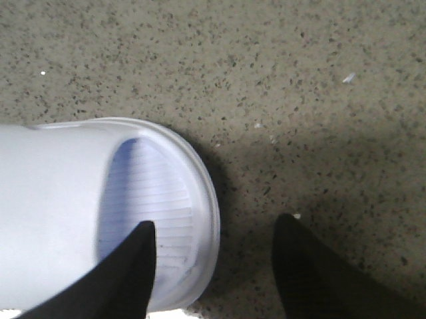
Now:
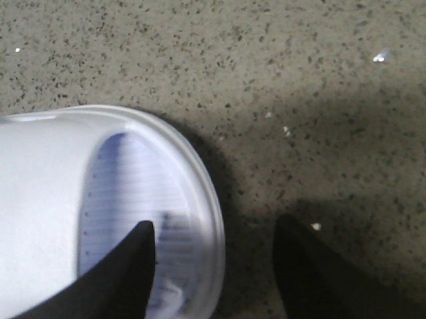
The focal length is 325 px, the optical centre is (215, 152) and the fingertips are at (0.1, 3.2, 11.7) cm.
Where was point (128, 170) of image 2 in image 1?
[139, 170]
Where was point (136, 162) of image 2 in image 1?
[146, 163]
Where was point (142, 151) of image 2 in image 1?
[151, 154]
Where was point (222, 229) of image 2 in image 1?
[218, 219]
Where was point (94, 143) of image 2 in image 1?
[113, 146]
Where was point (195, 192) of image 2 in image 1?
[198, 188]
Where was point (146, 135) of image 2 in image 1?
[156, 140]
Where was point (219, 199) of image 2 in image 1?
[216, 195]
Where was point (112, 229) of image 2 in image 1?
[123, 220]
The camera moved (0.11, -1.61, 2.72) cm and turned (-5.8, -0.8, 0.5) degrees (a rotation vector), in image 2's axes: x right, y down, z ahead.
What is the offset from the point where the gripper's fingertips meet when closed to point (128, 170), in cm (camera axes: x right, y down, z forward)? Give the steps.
Same point in image 1: (139, 170)
Lens distortion: small
Without the rotation = (139, 170) rotated by (5.8, 0.8, -0.5) degrees = (144, 138)
Parallax in y = 138 - 170 = -32 px
Pixels from centre = 138 - 152 = -14 px
Depth = (focal length × move down - pixels from centre × move ahead) / parallax = (325 × (-1.61) - (-14) × 2.72) / (-32) = (-523.25 - (-38.08)) / (-32) = -485.17 / (-32) = 15.2 cm
Right of the camera = (x - centre x) × depth / focal length = (128 - 215) × 15.2 / 325 = -4.1 cm
Down from the camera = (y - centre y) × depth / focal length = (170 - 152) × 15.2 / 325 = 0.8 cm
Offset = (right, down, depth) - fingertips = (-4.1, 0.8, 15.2) - (0.1, 3.2, 11.7) = (-4.2, -2.4, 3.5) cm
Would closing now pinch that exact spot? no
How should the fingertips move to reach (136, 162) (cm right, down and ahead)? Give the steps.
Same point in image 1: (146, 163)
Lens distortion: small
Without the rotation = (146, 163) rotated by (5.8, 0.8, -0.5) degrees = (151, 131)
Parallax in y = 131 - 162 = -31 px
Pixels from centre = 131 - 152 = -21 px
Depth = (focal length × move down - pixels from centre × move ahead) / parallax = (325 × (-1.61) - (-21) × 2.72) / (-31) = (-523.25 - (-57.12)) / (-31) = -466.13 / (-31) = 15.0 cm
Right of the camera = (x - centre x) × depth / focal length = (136 - 215) × 15.0 / 325 = -3.6 cm
Down from the camera = (y - centre y) × depth / focal length = (162 - 152) × 15.0 / 325 = 0.5 cm
Offset = (right, down, depth) - fingertips = (-3.6, 0.5, 15.0) - (0.1, 3.2, 11.7) = (-3.7, -2.7, 3.3) cm
Would closing now pinch that exact spot? no
